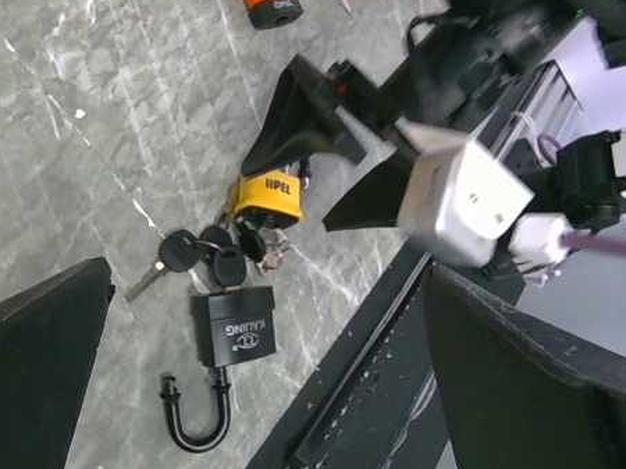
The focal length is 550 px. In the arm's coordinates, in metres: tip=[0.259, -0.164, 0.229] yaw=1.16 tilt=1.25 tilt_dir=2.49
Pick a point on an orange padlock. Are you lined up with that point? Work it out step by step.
Orange padlock: at (274, 6)
Spot straight below the gripper: (60, 325)
Gap right in the picture ≈ 0.128 m
Gap up in the picture ≈ 0.263 m
Picture right, in the arm's axes = (cos(yaw), sin(yaw)) = (cos(1.16), sin(1.16)) = (0.399, 0.917)
Picture up, in the arm's axes = (-sin(yaw), cos(yaw)) = (-0.917, 0.399)
Move = gap right · picture right + gap up · picture up = 0.128 · (0.399, 0.917) + 0.263 · (-0.917, 0.399) = (-0.190, 0.222) m
Target = tip + move = (0.259, -0.164) + (-0.190, 0.222) = (0.069, 0.058) m
Distance to move = √((-0.190)² + 0.222²) = 0.292 m
Lined up (within 0.02 m)? 0.292 ≥ 0.02, so no
